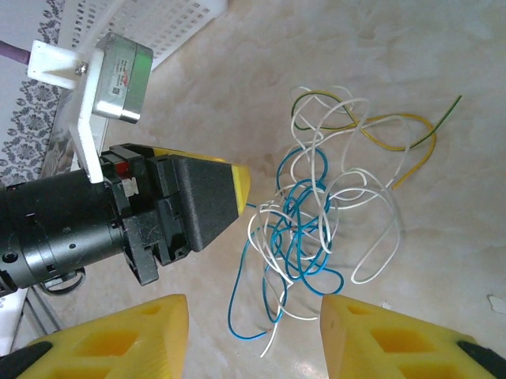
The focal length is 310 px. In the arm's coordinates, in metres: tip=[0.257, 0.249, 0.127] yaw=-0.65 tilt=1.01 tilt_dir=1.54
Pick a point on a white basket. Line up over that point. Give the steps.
White basket: pixel (159, 24)
Where the gripper would land: (393, 301)
Error right in the image ≈ -0.189 m
Error up in the image ≈ 0.288 m
Image right, in the arm's axes = (cos(yaw), sin(yaw)) = (cos(-0.65), sin(-0.65)) = (0.796, -0.605)
Image up, in the arm's axes = (-sin(yaw), cos(yaw)) = (0.605, 0.796)
Move = error right × image right + error up × image up = -0.189 × (0.796, -0.605) + 0.288 × (0.605, 0.796) = (0.024, 0.344) m
Target = tip + move = (0.257, 0.249) + (0.024, 0.344) = (0.281, 0.593) m
Distance to move = √(0.024² + 0.344²) = 0.345 m
Lined up before the move (within 0.02 m)? 0.345 ≥ 0.02, so no
